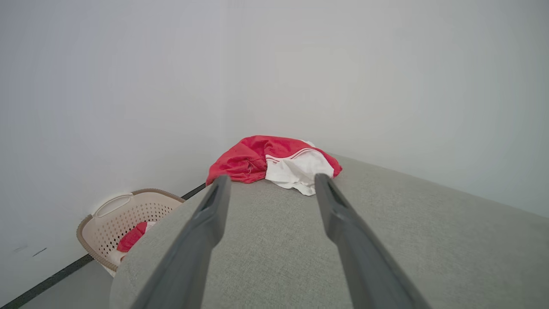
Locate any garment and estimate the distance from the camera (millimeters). 275,162, 412 millimeters
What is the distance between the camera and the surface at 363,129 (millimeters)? 626 millimeters
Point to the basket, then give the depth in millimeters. 124,219, 605 millimeters
